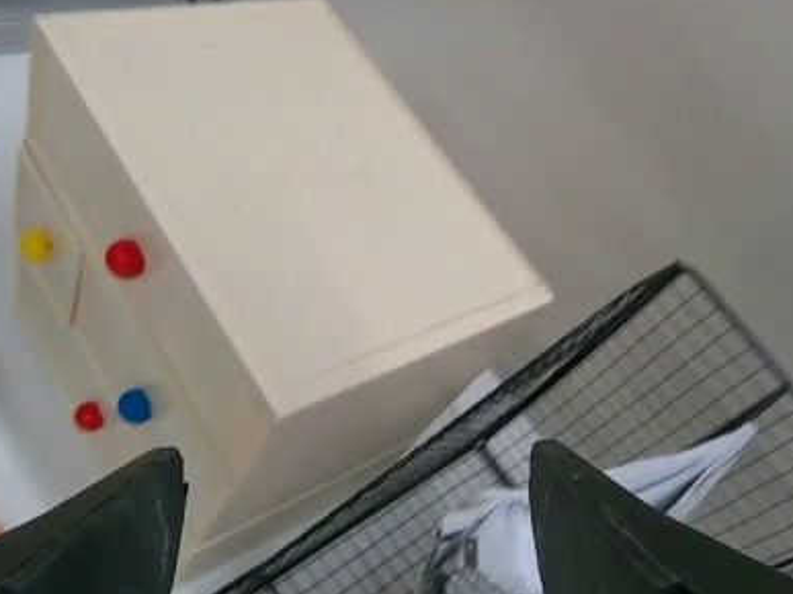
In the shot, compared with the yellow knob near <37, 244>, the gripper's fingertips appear lower.
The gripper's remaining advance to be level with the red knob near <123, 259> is 18.8 centimeters.
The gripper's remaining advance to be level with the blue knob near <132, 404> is 16.9 centimeters.
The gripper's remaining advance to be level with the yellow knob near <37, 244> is 25.4 centimeters.
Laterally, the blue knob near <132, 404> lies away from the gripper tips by 12.4 centimeters left.
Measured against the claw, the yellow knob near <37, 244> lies left.
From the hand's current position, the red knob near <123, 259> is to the left.
